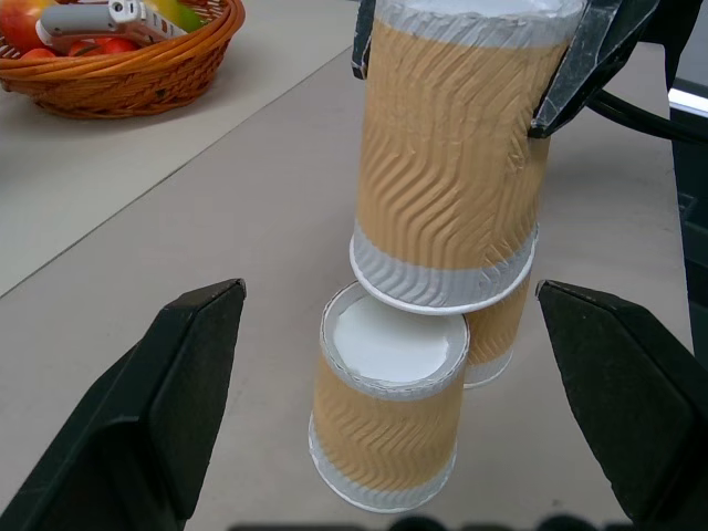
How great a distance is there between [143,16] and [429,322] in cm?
41.5

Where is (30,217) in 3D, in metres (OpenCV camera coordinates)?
(-0.232, -0.036, 0.312)

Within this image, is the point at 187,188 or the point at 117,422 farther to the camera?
the point at 187,188

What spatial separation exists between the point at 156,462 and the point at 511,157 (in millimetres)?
108

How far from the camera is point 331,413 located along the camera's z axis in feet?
0.52

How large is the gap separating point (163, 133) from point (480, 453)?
36.7 centimetres

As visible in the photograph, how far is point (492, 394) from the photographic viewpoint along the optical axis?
217mm

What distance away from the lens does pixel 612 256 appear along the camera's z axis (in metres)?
0.29

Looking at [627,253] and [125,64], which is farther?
[125,64]

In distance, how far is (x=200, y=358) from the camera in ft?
0.25

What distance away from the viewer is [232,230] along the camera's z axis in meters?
0.30

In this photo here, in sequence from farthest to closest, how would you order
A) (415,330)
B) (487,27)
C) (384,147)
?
(415,330) > (384,147) > (487,27)

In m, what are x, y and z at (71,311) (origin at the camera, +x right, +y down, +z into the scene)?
(-0.163, 0.026, 0.252)

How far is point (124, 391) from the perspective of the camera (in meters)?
0.06

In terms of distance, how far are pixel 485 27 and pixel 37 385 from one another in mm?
251

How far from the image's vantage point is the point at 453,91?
108 mm

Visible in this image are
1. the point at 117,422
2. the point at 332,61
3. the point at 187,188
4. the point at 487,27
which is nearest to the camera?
the point at 117,422

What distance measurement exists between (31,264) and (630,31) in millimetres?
330

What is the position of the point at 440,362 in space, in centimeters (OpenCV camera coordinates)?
(2.9, 3.1, 14.4)

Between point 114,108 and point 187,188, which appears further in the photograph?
point 114,108

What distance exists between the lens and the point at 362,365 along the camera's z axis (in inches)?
5.66

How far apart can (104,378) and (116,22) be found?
0.45 metres

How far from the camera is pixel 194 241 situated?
0.30 meters
